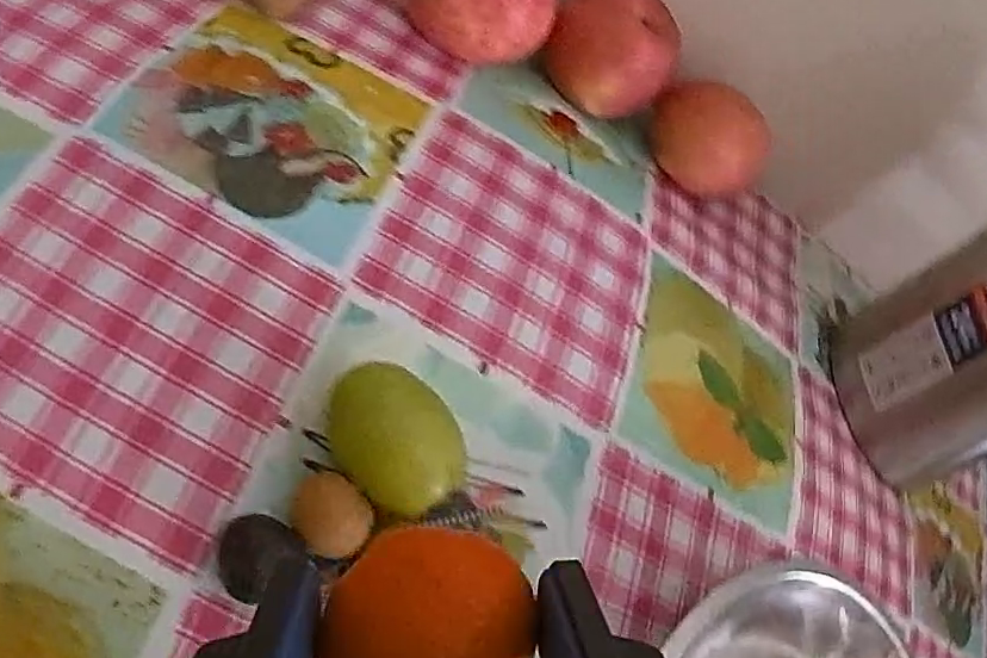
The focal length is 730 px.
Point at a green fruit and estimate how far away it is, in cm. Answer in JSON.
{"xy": [396, 438], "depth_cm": 22.0}
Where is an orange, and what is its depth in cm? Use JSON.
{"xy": [429, 631], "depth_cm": 10.3}
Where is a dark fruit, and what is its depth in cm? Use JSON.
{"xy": [258, 545], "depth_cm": 20.4}
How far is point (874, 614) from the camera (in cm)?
28.9
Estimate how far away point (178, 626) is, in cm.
20.0
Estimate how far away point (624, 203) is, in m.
0.37
